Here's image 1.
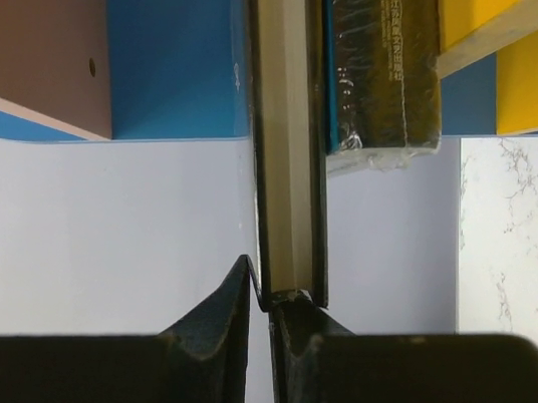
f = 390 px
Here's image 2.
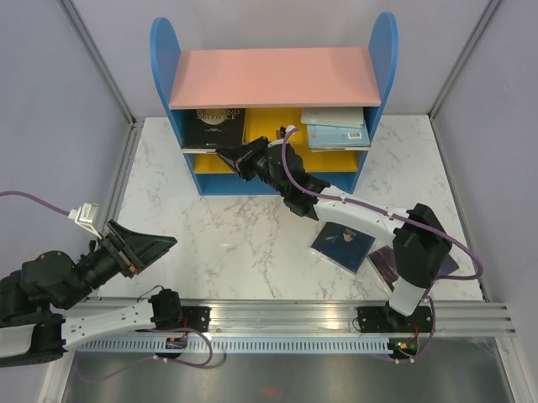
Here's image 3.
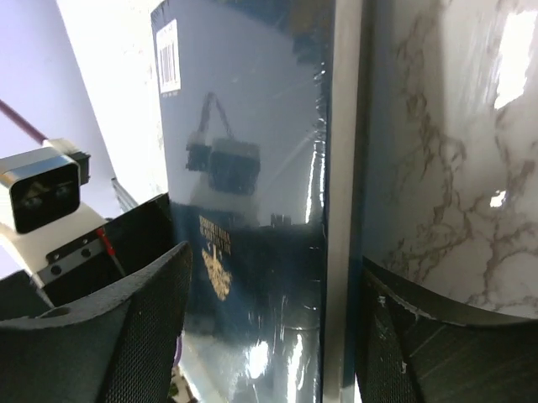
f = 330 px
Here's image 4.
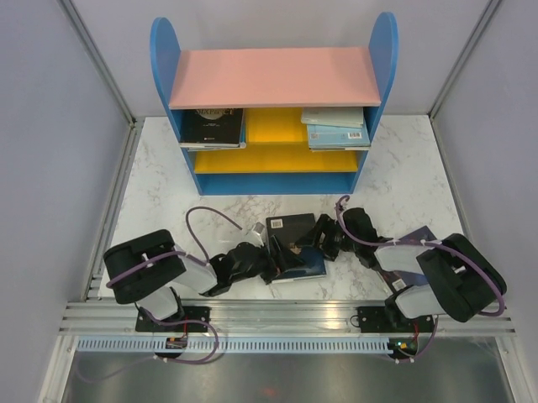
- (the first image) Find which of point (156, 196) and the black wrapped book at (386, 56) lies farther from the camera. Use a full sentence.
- Out of point (156, 196) and the black wrapped book at (386, 56), the one further from the camera is point (156, 196).
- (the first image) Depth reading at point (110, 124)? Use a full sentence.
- The distance from the camera to point (110, 124) is 23.6 centimeters.
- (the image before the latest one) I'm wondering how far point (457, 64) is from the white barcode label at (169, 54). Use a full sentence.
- A straight line from the white barcode label at (169, 54) to point (457, 64) would be 14.9 centimeters long.
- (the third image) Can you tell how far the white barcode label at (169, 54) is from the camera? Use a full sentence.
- The distance between the lens and the white barcode label at (169, 54) is 17.8 centimeters.
